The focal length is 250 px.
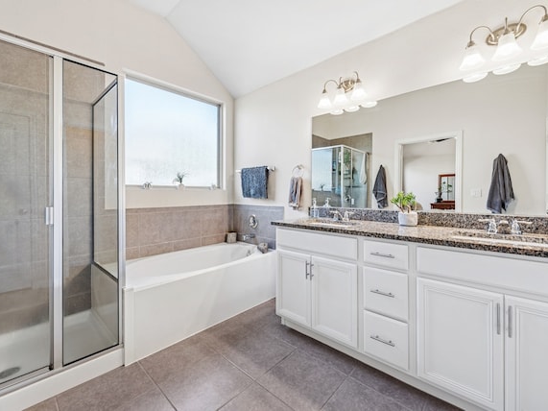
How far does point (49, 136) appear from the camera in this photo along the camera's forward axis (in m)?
1.68

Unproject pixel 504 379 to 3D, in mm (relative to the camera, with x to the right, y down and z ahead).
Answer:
(1066, 803, 1115)

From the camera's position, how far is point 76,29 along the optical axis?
7.16 ft

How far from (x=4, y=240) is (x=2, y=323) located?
57 cm

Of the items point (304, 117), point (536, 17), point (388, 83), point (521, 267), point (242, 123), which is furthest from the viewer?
point (242, 123)

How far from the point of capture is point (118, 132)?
1770 millimetres

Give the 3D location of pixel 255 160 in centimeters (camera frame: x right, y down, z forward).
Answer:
(-22, -57, 319)

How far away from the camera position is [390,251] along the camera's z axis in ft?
4.79

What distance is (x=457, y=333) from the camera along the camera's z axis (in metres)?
1.23

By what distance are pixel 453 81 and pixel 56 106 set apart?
271 cm

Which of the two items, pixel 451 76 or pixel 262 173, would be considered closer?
pixel 451 76

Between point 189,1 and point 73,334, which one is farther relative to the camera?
point 189,1

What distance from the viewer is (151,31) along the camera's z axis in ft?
8.62

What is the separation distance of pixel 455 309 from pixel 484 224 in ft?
2.53

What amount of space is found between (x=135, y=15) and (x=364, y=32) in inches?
86.4

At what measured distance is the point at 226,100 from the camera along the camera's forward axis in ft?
11.1

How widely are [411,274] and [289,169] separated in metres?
1.77

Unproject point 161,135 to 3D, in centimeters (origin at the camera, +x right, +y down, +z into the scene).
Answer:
(-126, -79, 289)

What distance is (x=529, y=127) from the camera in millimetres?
1501

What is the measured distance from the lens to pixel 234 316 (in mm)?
2370

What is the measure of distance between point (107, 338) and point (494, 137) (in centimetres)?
296

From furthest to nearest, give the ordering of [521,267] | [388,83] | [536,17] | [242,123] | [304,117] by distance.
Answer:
[242,123]
[304,117]
[388,83]
[536,17]
[521,267]

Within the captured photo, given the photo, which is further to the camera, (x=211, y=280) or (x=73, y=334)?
(x=211, y=280)
